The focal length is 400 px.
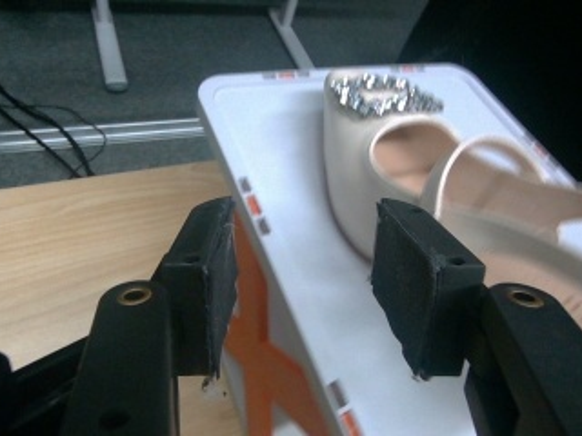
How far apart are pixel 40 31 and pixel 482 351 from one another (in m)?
1.715

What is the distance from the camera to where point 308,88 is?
26.8 centimetres

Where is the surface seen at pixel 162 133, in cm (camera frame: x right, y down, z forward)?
(-40.5, -26.6, 122.3)

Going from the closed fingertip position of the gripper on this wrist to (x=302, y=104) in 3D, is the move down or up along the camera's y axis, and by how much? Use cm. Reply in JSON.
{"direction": "up", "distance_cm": 8.2}

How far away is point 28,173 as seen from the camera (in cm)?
102.1

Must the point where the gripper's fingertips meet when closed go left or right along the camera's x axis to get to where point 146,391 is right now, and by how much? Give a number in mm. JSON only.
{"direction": "left", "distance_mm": 22}

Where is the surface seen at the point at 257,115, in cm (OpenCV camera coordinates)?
(-2.1, -6.3, 24.1)

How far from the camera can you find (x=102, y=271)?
330 millimetres

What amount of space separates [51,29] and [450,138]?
1.613 meters

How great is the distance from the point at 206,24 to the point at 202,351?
1796mm

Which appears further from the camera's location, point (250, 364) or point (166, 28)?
point (166, 28)

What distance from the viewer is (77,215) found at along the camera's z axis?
352 millimetres

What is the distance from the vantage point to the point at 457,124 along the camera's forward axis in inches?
11.79

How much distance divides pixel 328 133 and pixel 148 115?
1175 mm

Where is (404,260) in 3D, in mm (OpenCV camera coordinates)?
(25, 9, 88)

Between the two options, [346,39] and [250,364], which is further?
[346,39]

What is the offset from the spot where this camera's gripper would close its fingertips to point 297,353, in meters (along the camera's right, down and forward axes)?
(-0.001, 0.054, 0.065)

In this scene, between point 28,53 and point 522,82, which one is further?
point 28,53

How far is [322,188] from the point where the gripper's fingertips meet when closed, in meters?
0.113

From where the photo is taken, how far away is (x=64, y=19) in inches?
55.69

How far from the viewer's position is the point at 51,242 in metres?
0.331

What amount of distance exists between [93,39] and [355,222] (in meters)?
1.559

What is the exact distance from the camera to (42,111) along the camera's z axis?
1146 mm

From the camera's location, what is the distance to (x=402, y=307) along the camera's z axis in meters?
0.089

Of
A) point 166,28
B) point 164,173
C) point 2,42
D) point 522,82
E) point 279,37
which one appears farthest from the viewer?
point 279,37

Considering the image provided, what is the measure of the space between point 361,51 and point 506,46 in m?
0.815

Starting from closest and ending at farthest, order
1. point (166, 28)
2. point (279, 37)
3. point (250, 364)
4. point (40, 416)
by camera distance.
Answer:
point (40, 416) → point (250, 364) → point (166, 28) → point (279, 37)
